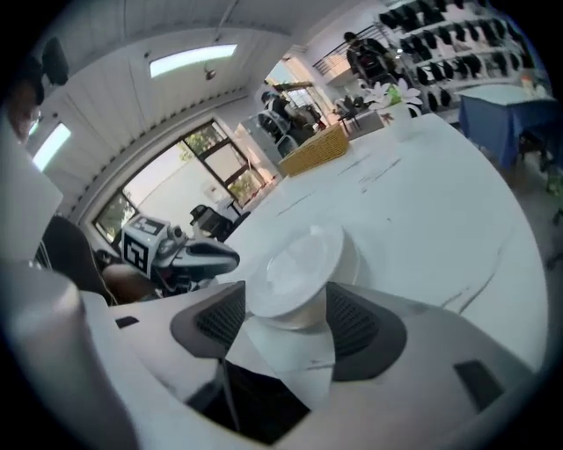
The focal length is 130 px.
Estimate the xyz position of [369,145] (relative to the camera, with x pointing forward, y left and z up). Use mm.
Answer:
(354, -274, 243)

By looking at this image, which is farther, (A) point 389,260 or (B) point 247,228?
(B) point 247,228

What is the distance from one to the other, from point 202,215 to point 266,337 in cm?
234.7

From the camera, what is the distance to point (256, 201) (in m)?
2.93

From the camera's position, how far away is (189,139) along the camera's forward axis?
2.41m

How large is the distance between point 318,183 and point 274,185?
2789mm

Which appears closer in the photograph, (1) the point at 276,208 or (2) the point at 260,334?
(2) the point at 260,334

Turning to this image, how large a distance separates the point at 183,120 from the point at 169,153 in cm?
77.0

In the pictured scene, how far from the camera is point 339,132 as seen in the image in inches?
16.43

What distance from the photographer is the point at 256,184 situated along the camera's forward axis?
11.296 feet

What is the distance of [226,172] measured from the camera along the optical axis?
297.6cm

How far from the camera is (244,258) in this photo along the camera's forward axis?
314 mm

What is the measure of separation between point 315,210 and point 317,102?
5.63 m

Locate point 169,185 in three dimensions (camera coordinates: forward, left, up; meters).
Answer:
(2.237, 2.425, 0.749)

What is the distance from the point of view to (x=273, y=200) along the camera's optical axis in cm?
53.4

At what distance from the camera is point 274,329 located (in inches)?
5.30

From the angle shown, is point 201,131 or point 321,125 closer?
point 201,131

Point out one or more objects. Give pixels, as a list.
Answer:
- plates [295,261]
